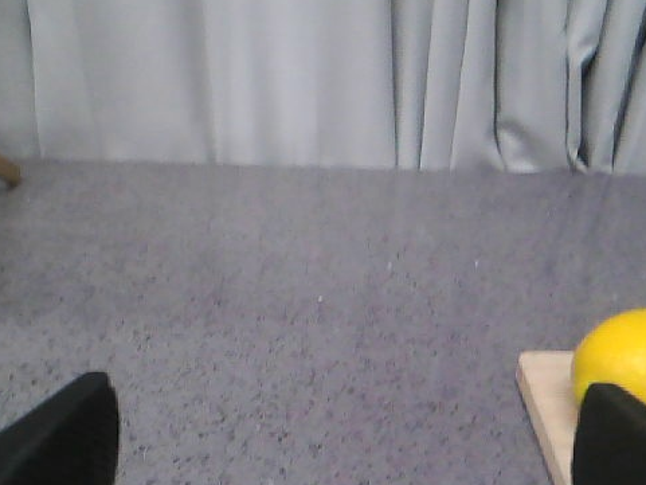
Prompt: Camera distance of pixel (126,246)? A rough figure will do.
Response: 56 centimetres

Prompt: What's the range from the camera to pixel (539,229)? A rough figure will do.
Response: 59 centimetres

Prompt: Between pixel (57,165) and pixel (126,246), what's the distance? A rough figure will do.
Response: 20 centimetres

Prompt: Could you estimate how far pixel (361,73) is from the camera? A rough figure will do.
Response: 66 centimetres

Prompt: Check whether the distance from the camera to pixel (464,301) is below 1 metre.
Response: Yep

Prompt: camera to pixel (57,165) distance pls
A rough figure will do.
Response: 70 centimetres

